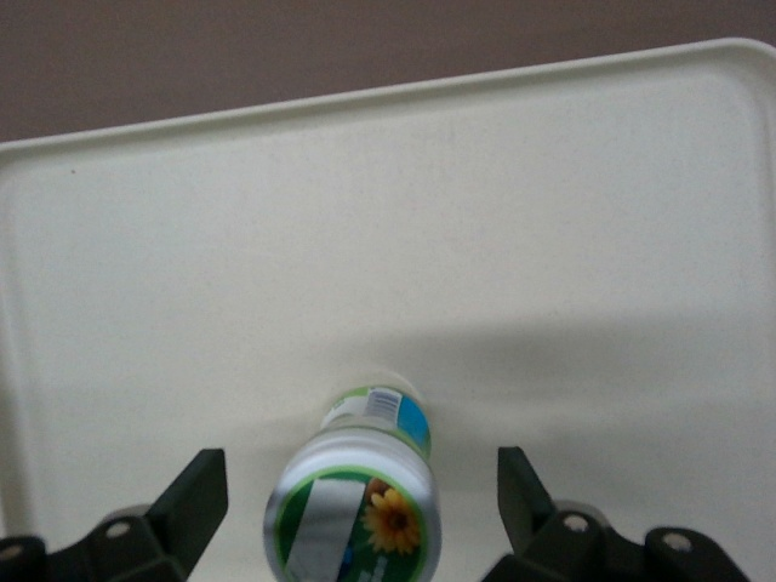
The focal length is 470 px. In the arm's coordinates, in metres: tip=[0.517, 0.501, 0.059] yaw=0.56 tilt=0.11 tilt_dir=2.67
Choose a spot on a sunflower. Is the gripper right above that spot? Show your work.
Sunflower: pixel (389, 518)
Spot straight below the gripper: (364, 452)
Offset right in the picture ≈ 0.009 m
Offset up in the picture ≈ -0.014 m
Picture right, in the arm's axes = (cos(yaw), sin(yaw)) = (cos(0.56), sin(0.56)) = (0.847, 0.531)
Picture up, in the arm's axes = (-sin(yaw), cos(yaw)) = (-0.531, 0.847)
Move = offset right × picture right + offset up × picture up = 0.009 × (0.847, 0.531) + (-0.014) × (-0.531, 0.847) = (0.015, -0.007) m
Goal = tip + move = (0.517, 0.501) + (0.015, -0.007) = (0.532, 0.494) m
Length of the move = √(0.015² + (-0.007)²) = 0.017 m
Lined up (within 0.02 m)? 0.017 < 0.02, so yes
